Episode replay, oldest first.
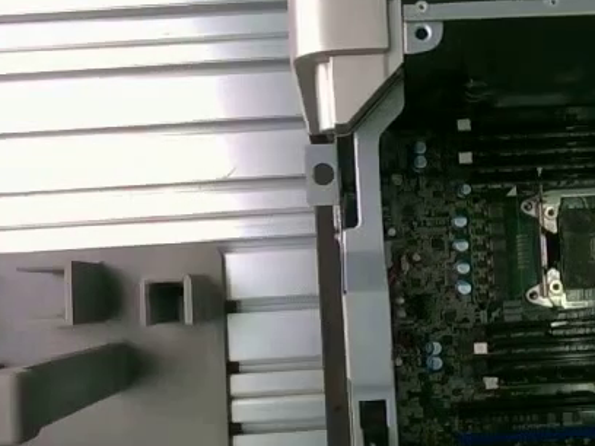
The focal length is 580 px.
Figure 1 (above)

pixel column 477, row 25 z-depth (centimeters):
22.2
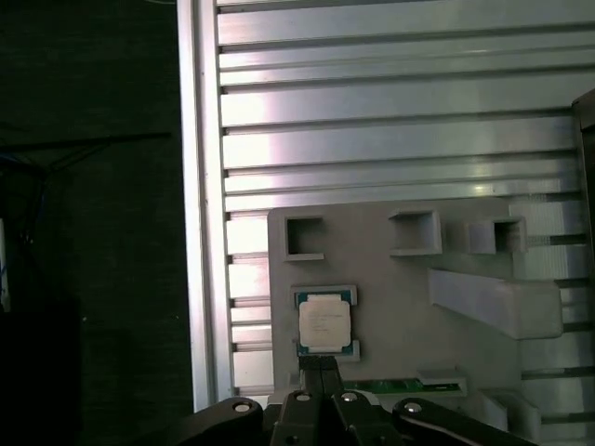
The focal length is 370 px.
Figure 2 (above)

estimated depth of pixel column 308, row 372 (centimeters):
14.0
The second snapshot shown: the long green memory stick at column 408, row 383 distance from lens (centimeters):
31.4
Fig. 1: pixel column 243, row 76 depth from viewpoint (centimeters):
39.9
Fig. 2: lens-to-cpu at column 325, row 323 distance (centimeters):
31.2
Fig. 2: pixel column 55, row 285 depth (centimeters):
118.8
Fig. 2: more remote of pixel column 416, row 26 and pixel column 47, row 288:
pixel column 47, row 288
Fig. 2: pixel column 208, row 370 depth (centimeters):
33.4
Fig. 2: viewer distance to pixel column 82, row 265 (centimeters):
119.2
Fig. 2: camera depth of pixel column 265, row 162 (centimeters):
34.4
